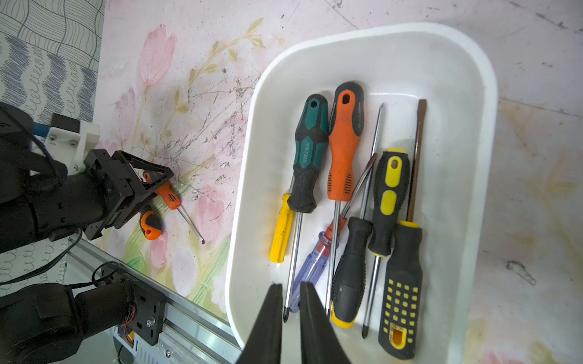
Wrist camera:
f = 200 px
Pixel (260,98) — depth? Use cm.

18.5 centimeters

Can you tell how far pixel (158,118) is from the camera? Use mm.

368 millimeters

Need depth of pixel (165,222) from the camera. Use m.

0.340 meters

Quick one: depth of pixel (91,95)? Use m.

0.529 meters

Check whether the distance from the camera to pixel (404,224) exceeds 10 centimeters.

yes

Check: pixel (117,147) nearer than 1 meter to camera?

yes

